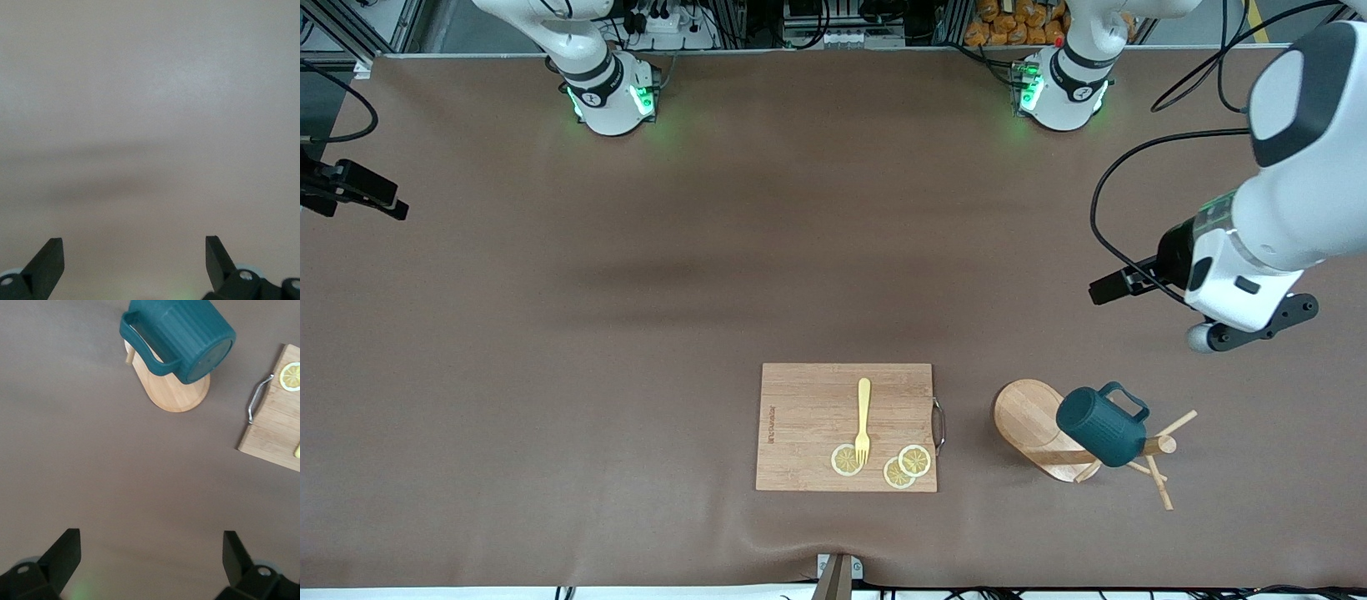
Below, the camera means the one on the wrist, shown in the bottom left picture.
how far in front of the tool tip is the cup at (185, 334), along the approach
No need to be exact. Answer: 9 cm
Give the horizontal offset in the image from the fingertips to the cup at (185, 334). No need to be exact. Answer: Right: 3 cm
